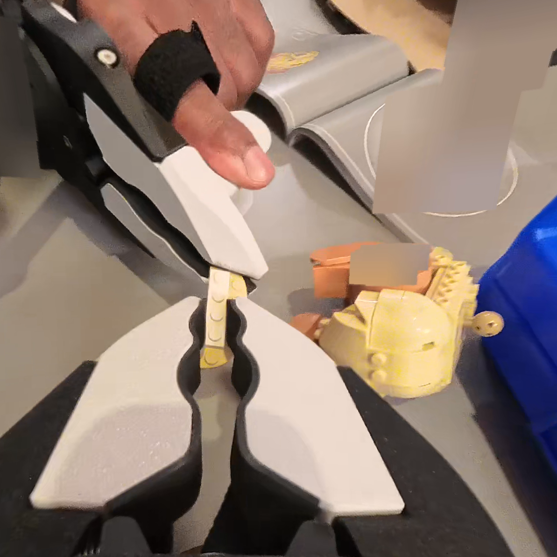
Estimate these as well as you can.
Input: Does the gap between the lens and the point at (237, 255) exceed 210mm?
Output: no
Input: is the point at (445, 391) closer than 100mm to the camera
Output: no
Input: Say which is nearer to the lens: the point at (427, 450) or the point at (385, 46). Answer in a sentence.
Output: Weighing the point at (427, 450) against the point at (385, 46) for camera distance, the nearer is the point at (427, 450).
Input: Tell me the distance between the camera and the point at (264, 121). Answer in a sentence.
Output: The distance between the lens and the point at (264, 121) is 345mm.
